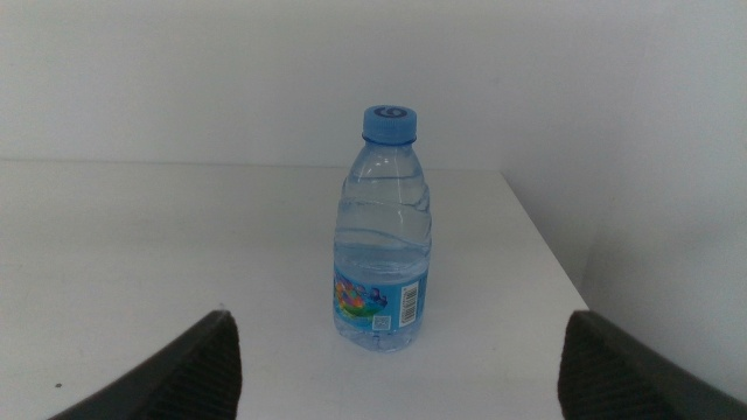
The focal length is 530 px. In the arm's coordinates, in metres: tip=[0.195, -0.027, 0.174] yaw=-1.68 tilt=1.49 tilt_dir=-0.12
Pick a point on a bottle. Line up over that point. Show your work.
Bottle: pixel (382, 231)
Where the gripper would land: below the image
Error right in the image ≈ 0.004 m
Error up in the image ≈ 0.197 m
Image right, in the arm's axes = (cos(yaw), sin(yaw)) = (cos(-1.68), sin(-1.68)) = (-0.109, -0.994)
Image up, in the arm's axes = (-sin(yaw), cos(yaw)) = (0.994, -0.109)
Move = error right × image right + error up × image up = 0.004 × (-0.109, -0.994) + 0.197 × (0.994, -0.109) = (0.195, -0.025) m
Goal = tip + move = (0.195, -0.027) + (0.195, -0.025) = (0.390, -0.052) m
Length of the move = √(0.195² + (-0.025)²) = 0.197 m
Already lined up (within 0.02 m)? 0.197 ≥ 0.02, so no
